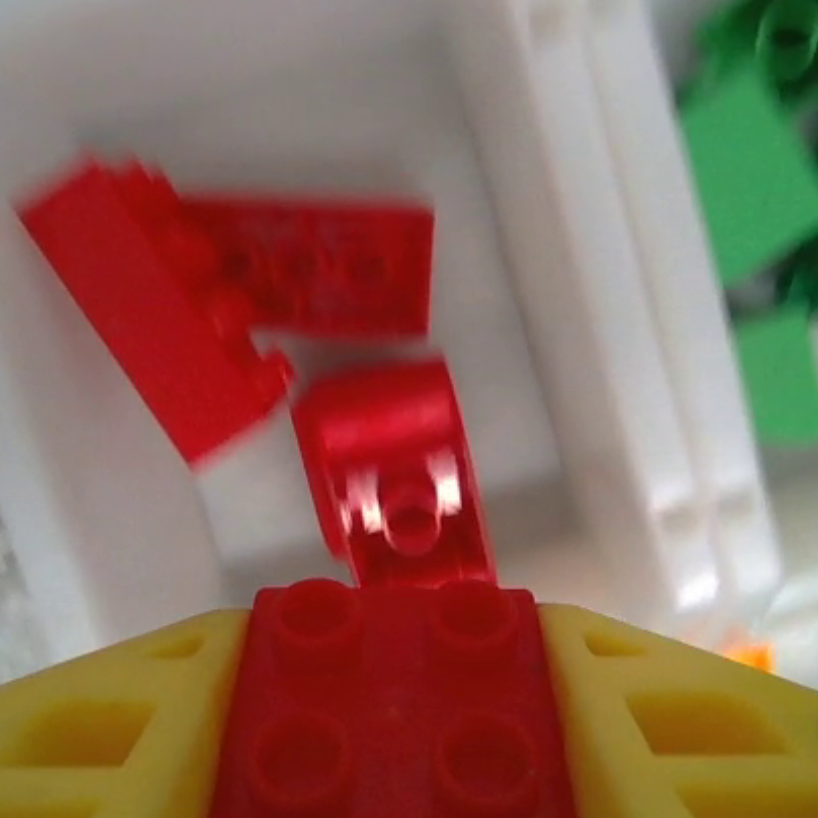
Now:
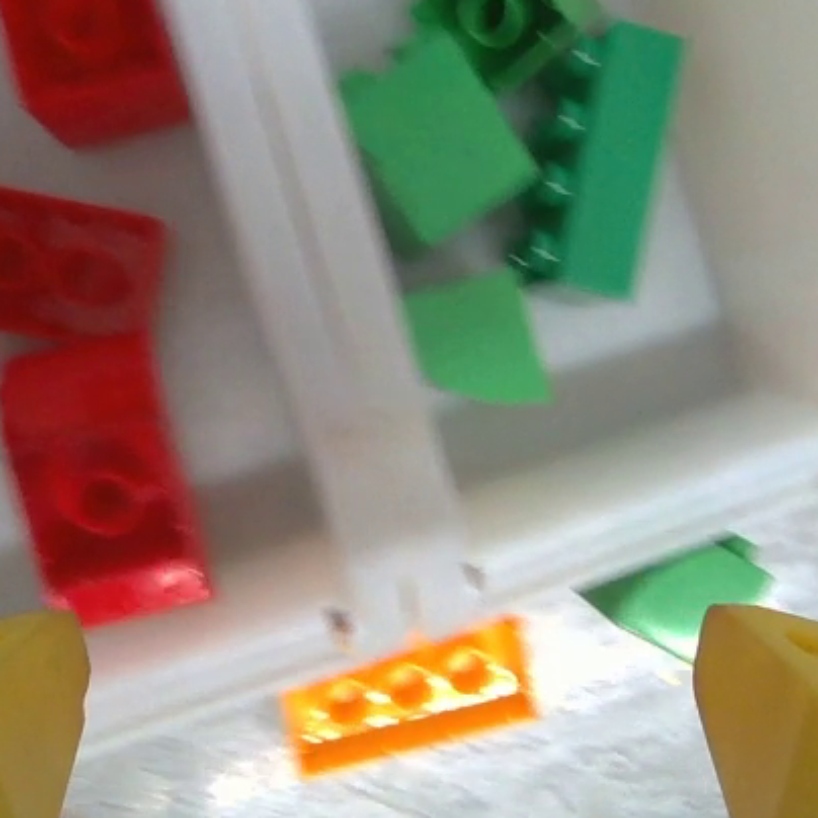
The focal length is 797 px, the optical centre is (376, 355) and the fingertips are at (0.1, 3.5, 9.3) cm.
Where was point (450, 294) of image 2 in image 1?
[751, 336]
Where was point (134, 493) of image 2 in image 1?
[435, 513]
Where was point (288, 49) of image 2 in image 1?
[648, 137]
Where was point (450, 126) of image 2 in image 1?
[746, 171]
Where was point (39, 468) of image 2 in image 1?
[349, 488]
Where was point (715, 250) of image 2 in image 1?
out of view
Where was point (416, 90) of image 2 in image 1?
[714, 139]
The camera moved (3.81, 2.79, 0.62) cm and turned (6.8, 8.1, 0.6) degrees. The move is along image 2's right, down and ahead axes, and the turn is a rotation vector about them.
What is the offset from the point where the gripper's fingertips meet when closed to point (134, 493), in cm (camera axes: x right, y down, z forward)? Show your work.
Same point in image 1: (435, 513)
Lens distortion: small
Corrected for the turn = (435, 513) rotated by (-6.8, -8.1, -0.6) degrees = (324, 614)
Parallax in x = 324 - 134 = 190 px
Pixels from centre = 324 - 376 = -52 px
Depth = (focal length × move right - pixels from centre × move ahead) / parallax = (797 × 3.81 - (-52) × 0.62) / 190 = (3036.57 - (-32.24)) / 190 = 3068.81 / 190 = 16.2 cm
Right of the camera = (x - centre x) × depth / focal length = (134 - 376) × 16.2 / 797 = -4.9 cm
Down from the camera = (y - centre y) × depth / focal length = (493 - 355) × 16.2 / 797 = 2.8 cm
Offset = (right, down, depth) - fingertips = (-4.9, 2.8, 16.2) - (0.1, 3.5, 9.3) = (-5.0, -0.7, 6.9) cm
Is that point where the fingertips would close? no
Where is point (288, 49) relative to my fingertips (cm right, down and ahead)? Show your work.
Same point in image 1: (648, 137)
Lens distortion: small
Corrected for the turn = (648, 137) rotated by (-6.8, -8.1, -0.6) degrees = (520, 240)
Parallax in x = 520 - 288 = 232 px
Pixels from centre = 520 - 376 = 144 px
Depth = (focal length × move right - pixels from centre × move ahead) / parallax = (797 × 3.81 - 144 × 0.62) / 232 = (3036.57 - 89.28) / 232 = 2947.29 / 232 = 12.7 cm
Right of the camera = (x - centre x) × depth / focal length = (288 - 376) × 12.7 / 797 = -1.4 cm
Down from the camera = (y - centre y) × depth / focal length = (49 - 355) × 12.7 / 797 = -4.9 cm
Offset = (right, down, depth) - fingertips = (-1.4, -4.9, 12.7) - (0.1, 3.5, 9.3) = (-1.5, -8.4, 3.4) cm
Is that point where the fingertips would close? no
